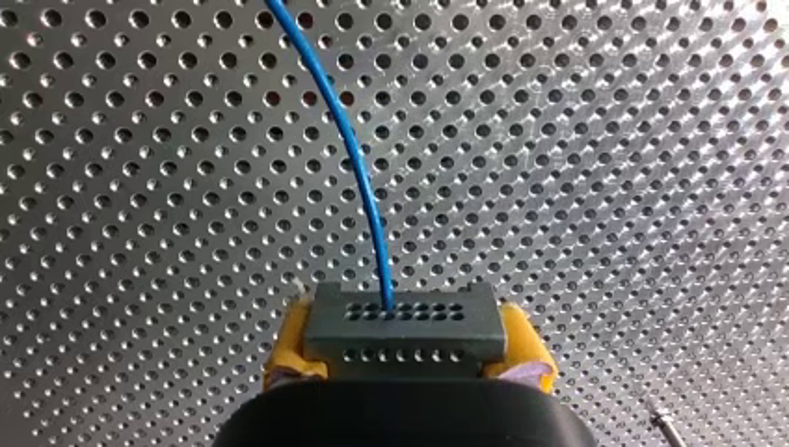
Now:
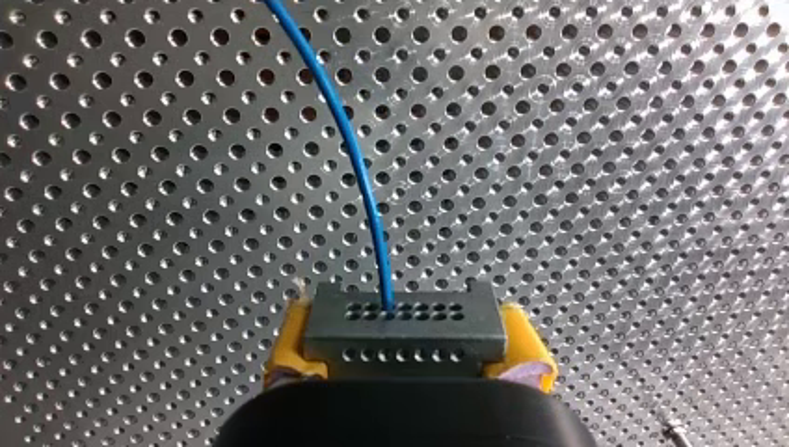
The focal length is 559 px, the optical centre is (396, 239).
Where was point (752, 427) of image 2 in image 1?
[738, 417]
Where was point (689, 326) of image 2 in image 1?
[679, 317]
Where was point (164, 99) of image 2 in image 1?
[167, 80]
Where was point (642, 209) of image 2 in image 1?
[636, 200]
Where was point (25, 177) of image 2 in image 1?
[27, 155]
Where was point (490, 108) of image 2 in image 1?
[489, 97]
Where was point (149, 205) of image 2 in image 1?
[150, 186]
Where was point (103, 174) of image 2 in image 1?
[105, 153]
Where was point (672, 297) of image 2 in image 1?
[663, 287]
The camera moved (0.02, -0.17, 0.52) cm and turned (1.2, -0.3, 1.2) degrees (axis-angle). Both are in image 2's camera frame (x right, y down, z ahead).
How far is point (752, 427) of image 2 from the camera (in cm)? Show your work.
In image 1: (738, 417)
Lens distortion: small
With the camera's turn undone = (738, 417) rotated by (-1.2, 0.3, -1.2) degrees = (748, 423)
Disparity in x = 748 - 752 = -4 px, too small to triangulate
Depth by eye ~ 50.9 cm
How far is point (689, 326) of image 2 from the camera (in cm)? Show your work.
In image 1: (679, 317)
Lens distortion: small
With the camera's turn undone = (679, 317) rotated by (-1.2, 0.3, -1.2) degrees = (685, 323)
Disparity in x = 685 - 689 = -4 px, too small to triangulate
Depth by eye ~ 42.9 cm
